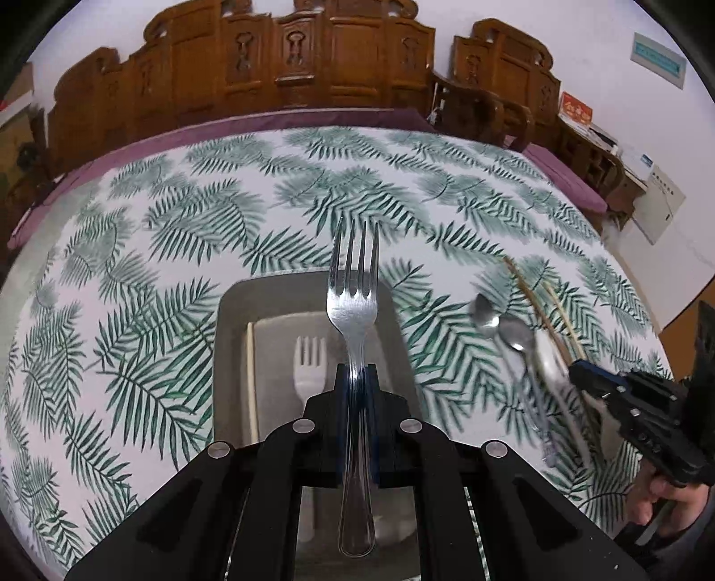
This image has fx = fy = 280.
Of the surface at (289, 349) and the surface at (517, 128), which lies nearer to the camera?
surface at (289, 349)
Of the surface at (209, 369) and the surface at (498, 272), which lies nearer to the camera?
surface at (209, 369)
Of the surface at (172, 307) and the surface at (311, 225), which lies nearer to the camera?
surface at (172, 307)
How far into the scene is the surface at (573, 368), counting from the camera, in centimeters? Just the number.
16.1
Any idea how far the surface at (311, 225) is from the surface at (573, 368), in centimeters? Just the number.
30.0
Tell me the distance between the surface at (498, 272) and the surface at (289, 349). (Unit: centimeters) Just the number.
24.5
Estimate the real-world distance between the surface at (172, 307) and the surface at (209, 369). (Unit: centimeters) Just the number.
8.5
